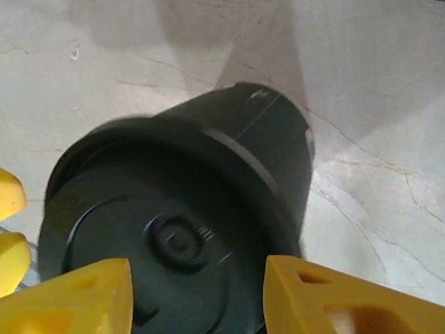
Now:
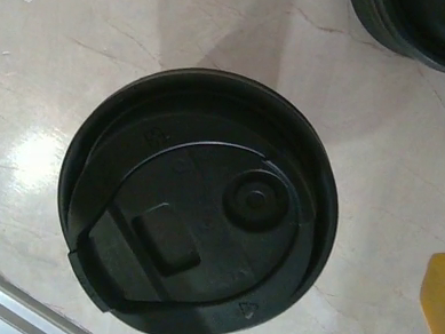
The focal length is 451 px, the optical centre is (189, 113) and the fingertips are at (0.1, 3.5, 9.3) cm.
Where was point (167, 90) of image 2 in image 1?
[107, 143]
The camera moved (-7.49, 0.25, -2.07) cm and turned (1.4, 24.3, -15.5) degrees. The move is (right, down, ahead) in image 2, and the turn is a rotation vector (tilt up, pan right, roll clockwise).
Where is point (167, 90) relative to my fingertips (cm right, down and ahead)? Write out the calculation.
In image 1: (107, 143)
Lens distortion: small
With the camera's turn undone = (107, 143) rotated by (-1.4, -24.3, 15.5) degrees = (-128, 104)
Disparity in x = -128 − 167 = -295 px
Pixels from centre = -128 − 189 = -317 px
Depth = (focal length × move right − pixels from centre × move ahead) ÷ disparity = (451 × (-7.49) − (-317) × (-2.07)) ÷ (-295) = (-3377.99 − 656.19) ÷ (-295) = -4034.18 ÷ (-295) = 13.7 cm
Right of the camera = (x − centre x) × depth ÷ focal length = (167 − 189) × 13.7 ÷ 451 = -0.7 cm
Down from the camera = (y − centre y) × depth ÷ focal length = (90 − 113) × 13.7 ÷ 451 = -0.7 cm
Offset = (right, down, depth) − fingertips = (-0.7, -0.7, 13.7) − (0.1, 3.5, 9.3) = (-0.8, -4.2, 4.4) cm
Would the fingertips close on that exact spot? no
